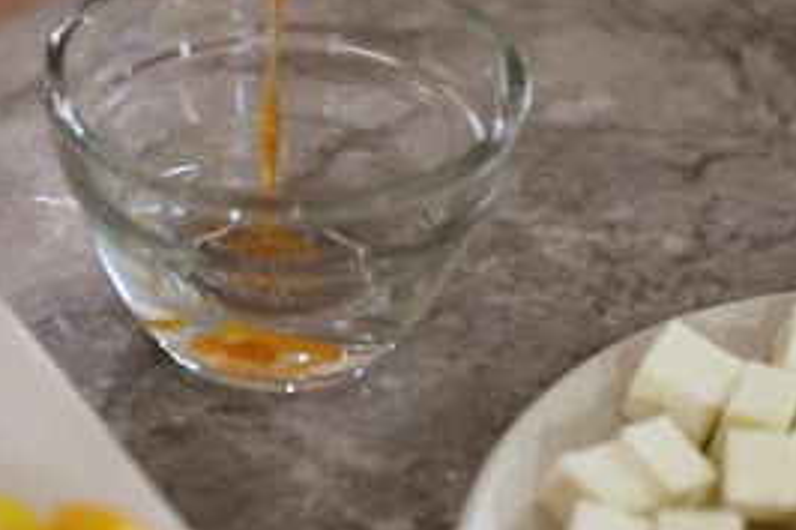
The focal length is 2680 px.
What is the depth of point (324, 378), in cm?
59.2
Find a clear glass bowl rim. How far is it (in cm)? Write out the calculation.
Position in the image: (288, 202)
Edges: (43, 82), (522, 118)
Size in the image = √((522 − 43)² + (118 − 82)²) = 480 px
Real size ≈ 10.0 cm
Distance from the camera = focal length × real size ÷ size in the image = 2680 × 10.0 ÷ 480 = 55.8 cm
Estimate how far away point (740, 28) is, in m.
0.738
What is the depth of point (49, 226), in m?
0.633
